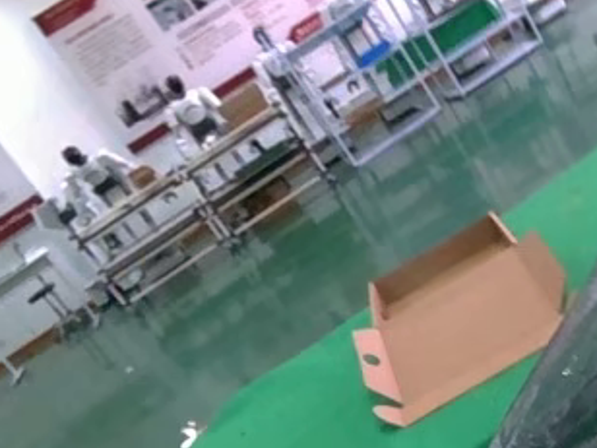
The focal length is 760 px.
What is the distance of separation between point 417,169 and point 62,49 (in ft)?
13.538

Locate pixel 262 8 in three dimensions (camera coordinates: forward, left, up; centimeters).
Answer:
(817.5, 34.0, 221.8)

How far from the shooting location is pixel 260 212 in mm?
7205

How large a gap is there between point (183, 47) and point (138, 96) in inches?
26.34

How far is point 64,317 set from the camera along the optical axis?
778.4 cm

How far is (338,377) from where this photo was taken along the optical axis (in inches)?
45.59

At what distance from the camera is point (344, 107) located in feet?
24.562

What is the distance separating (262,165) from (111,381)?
2.373 m

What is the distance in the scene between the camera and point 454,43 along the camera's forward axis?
6.862m

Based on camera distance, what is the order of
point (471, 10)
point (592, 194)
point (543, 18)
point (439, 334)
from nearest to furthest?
point (439, 334) → point (592, 194) → point (471, 10) → point (543, 18)

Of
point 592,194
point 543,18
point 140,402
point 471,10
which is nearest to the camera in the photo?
point 592,194

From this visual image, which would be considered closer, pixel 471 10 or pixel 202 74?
pixel 471 10

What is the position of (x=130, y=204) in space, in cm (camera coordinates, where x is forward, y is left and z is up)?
(690.8, 141.9, 15.7)

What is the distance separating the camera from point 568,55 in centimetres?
597.5

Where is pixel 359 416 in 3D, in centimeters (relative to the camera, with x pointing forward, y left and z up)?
(100.5, -8.2, -25.7)

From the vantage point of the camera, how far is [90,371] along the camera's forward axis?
601.6 centimetres

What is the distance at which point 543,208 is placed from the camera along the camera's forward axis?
1.257 metres

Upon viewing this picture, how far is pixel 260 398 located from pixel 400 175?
15.461ft

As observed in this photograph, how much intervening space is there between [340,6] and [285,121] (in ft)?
3.815

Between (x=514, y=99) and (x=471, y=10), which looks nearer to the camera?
(x=514, y=99)

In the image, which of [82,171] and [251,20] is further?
[251,20]

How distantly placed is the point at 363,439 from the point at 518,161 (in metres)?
3.772

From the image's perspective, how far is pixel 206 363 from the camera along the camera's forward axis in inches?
178.77
